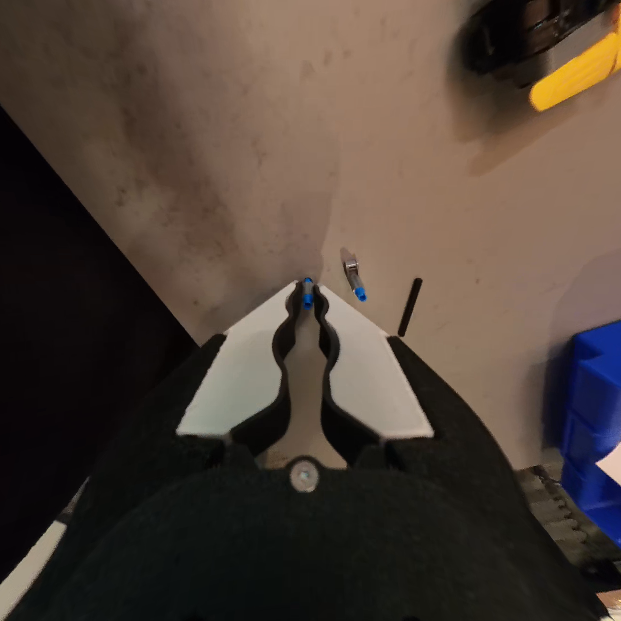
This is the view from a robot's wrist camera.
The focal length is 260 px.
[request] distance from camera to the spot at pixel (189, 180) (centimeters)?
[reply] Around 13.7 centimeters.
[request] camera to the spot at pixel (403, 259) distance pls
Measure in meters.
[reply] About 0.166 meters.
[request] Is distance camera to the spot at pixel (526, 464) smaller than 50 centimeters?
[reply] Yep.
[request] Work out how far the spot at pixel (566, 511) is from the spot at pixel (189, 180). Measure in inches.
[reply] 130.6 inches
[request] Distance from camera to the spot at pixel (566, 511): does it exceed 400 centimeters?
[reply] Nope.
